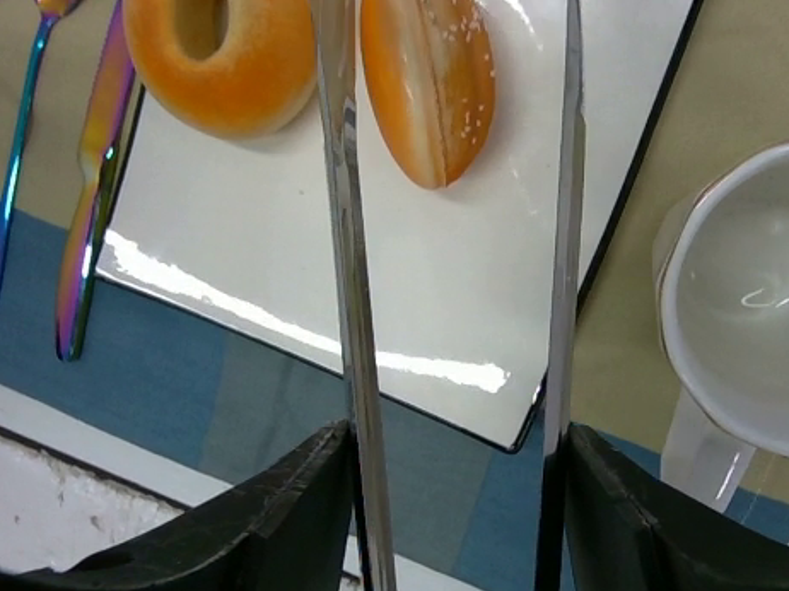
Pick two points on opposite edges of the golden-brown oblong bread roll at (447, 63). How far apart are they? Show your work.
True size ≈ 4.6 cm
Opposite edges: (366, 77), (493, 56)
Size in the image = √((493 − 366)² + (77 − 56)²) = 129 px
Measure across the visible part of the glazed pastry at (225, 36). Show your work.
True size ≈ 7.3 cm
Opposite edges: (127, 36), (313, 36)
Size in the image = 313 − 127 = 186 px
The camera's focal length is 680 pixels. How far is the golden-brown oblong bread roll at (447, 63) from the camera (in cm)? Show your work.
Distance from the camera = focal length × true size ÷ size in the image = 680 × 4.6 ÷ 129 = 24.2 cm
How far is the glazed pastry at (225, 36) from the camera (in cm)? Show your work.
Distance from the camera = focal length × true size ÷ size in the image = 680 × 7.3 ÷ 186 = 26.7 cm
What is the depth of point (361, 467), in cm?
14.4
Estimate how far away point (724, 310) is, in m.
0.27
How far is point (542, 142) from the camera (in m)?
0.27
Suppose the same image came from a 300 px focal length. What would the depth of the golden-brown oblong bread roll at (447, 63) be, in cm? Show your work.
Distance from the camera = focal length × true size ÷ size in the image = 300 × 4.6 ÷ 129 = 10.7 cm
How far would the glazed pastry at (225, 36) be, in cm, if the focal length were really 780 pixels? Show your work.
Distance from the camera = focal length × true size ÷ size in the image = 780 × 7.3 ÷ 186 = 30.6 cm
